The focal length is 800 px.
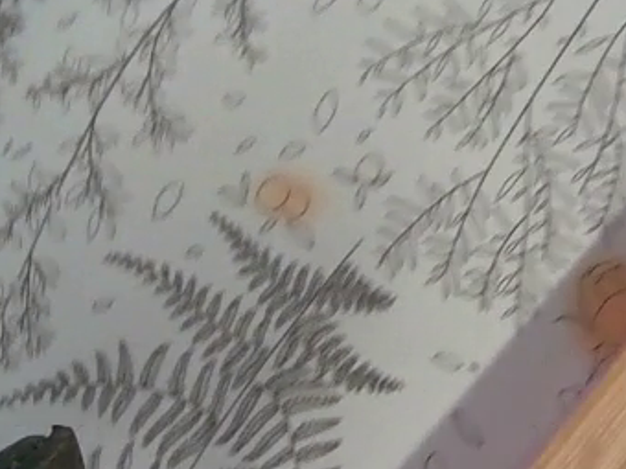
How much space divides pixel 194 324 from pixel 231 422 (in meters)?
0.024

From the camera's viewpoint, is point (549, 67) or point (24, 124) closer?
point (549, 67)

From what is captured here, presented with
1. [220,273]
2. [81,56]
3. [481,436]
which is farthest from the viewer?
[81,56]

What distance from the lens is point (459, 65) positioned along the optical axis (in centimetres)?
19.4

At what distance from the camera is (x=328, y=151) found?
0.644 feet

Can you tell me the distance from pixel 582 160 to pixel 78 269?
0.411 feet

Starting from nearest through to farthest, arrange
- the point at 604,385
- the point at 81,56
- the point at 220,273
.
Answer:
the point at 604,385, the point at 220,273, the point at 81,56

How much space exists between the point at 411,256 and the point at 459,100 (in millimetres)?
40

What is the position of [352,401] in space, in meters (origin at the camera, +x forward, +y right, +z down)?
(0.182, 0.009, 0.038)

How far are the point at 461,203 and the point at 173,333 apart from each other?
0.075 metres

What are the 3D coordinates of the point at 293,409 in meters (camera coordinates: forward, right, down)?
(0.185, -0.004, 0.039)

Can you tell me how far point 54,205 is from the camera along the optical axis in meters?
0.208

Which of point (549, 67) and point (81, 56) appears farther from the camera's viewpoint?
point (81, 56)

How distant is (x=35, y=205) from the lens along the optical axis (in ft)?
0.685

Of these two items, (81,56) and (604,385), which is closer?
(604,385)

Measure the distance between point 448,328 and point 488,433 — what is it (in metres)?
0.024

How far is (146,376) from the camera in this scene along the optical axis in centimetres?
19.3

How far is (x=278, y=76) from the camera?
0.203 m

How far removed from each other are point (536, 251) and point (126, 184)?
10.3cm

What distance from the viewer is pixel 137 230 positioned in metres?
0.202

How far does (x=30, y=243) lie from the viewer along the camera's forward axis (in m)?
0.207

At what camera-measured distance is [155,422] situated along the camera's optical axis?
0.191 meters

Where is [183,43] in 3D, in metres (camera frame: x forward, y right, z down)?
(0.211, -0.034, -0.050)
